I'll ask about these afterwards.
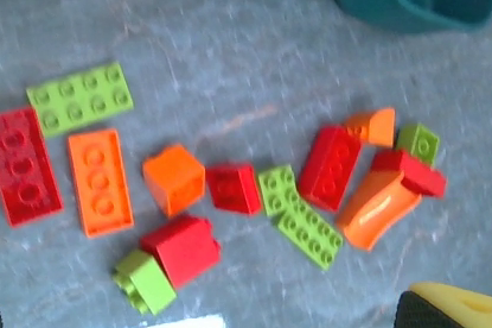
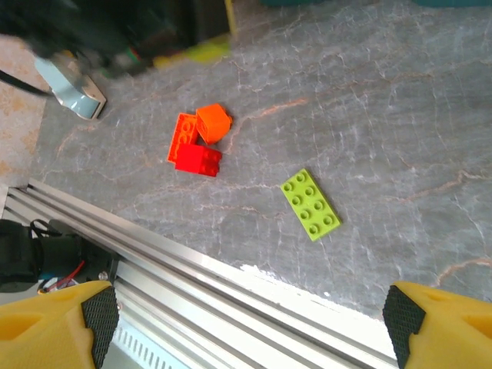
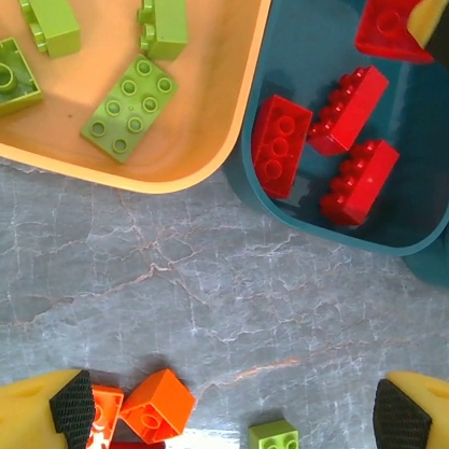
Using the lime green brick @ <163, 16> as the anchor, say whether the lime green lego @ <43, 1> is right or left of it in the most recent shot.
Left.
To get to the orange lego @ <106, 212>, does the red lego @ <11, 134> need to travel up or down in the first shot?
Down.
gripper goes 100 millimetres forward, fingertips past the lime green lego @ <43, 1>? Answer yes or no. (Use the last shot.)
No.
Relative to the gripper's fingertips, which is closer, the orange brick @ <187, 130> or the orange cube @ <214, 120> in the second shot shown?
The orange cube.
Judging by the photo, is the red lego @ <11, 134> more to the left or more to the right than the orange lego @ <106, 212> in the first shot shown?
Left.
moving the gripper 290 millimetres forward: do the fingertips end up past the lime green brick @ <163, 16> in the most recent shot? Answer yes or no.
Yes.
